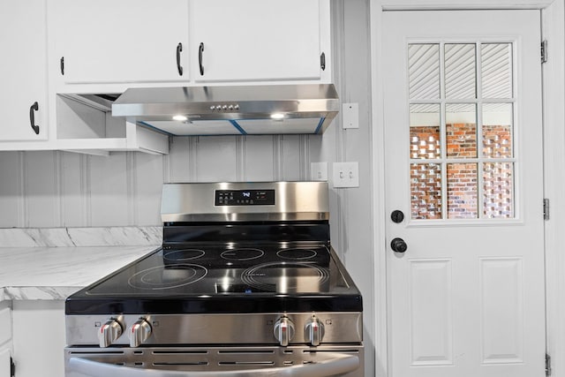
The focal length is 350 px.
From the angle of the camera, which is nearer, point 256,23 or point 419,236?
point 256,23

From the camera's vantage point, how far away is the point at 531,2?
1687mm

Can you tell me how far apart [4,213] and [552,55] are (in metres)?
2.81

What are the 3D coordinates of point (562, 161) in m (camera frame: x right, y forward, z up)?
(1.36, 1.68, 0.13)

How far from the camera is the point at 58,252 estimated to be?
160 centimetres

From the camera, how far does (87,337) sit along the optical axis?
0.96 m

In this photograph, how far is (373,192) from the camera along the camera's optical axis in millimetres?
1685

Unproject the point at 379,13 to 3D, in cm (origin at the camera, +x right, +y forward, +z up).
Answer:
(47, 168, 85)

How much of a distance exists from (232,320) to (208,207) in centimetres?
72

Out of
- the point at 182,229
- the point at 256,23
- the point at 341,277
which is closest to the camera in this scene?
the point at 341,277

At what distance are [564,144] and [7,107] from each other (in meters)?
2.49

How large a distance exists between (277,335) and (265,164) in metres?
0.96

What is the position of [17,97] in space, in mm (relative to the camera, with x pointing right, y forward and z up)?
(-1064, 1395, 365)

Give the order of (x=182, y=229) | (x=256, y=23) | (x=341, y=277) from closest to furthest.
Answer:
1. (x=341, y=277)
2. (x=256, y=23)
3. (x=182, y=229)

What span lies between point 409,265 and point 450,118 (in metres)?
0.76

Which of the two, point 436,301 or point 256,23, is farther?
point 436,301

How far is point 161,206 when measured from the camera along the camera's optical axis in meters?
1.66

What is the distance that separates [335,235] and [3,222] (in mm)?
1645

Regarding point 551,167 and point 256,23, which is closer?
point 256,23

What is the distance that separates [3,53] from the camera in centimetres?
139

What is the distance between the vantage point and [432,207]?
68.3 inches

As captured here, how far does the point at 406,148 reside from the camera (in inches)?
67.4

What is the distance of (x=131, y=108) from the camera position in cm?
121
